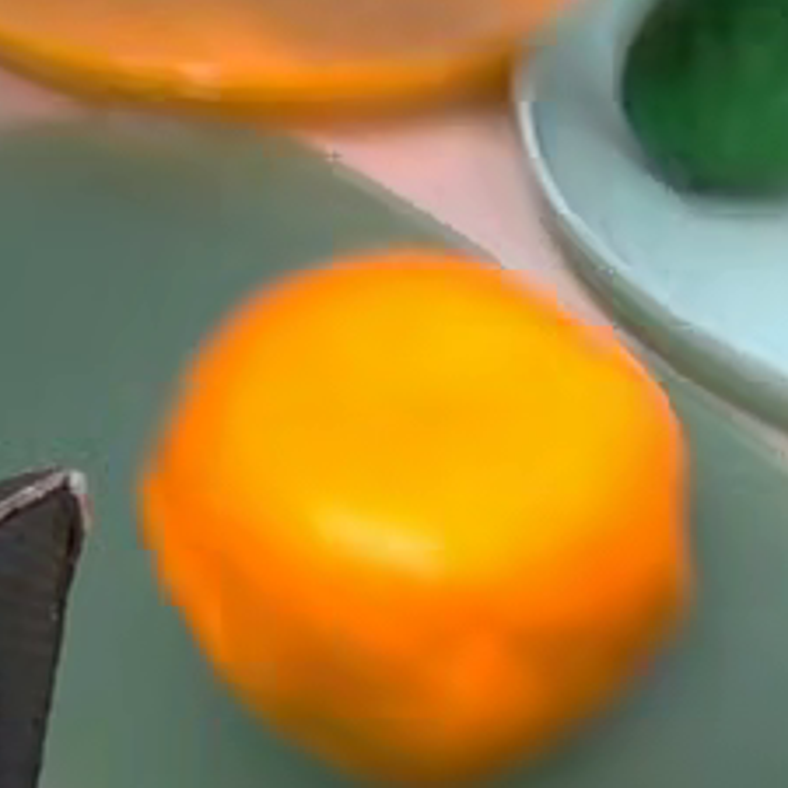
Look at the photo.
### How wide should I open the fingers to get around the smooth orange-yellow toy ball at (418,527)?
2.8 in.

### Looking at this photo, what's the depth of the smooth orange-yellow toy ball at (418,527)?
6.4 in.

